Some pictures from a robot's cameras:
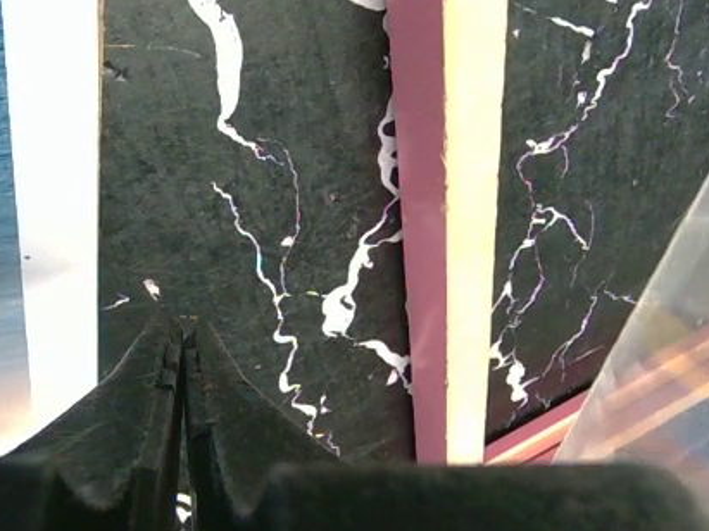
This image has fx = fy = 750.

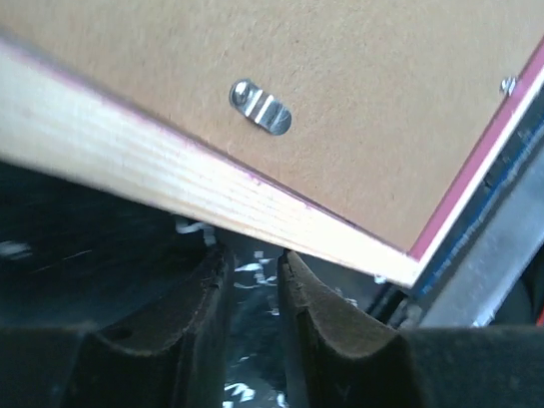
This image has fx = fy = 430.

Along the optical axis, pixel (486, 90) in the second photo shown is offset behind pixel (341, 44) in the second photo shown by 0.089 metres.
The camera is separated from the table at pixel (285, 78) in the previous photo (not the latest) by 0.160 metres.
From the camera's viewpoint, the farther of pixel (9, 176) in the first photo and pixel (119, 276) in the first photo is pixel (119, 276) in the first photo.
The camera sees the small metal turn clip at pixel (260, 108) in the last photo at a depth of 0.116 metres.
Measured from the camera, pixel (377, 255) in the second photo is 0.211 metres away.
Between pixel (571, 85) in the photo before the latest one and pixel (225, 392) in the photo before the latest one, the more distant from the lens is pixel (571, 85) in the photo before the latest one.
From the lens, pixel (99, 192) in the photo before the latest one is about 0.152 metres away.
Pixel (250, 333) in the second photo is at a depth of 0.191 metres.
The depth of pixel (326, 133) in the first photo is 0.177 metres.
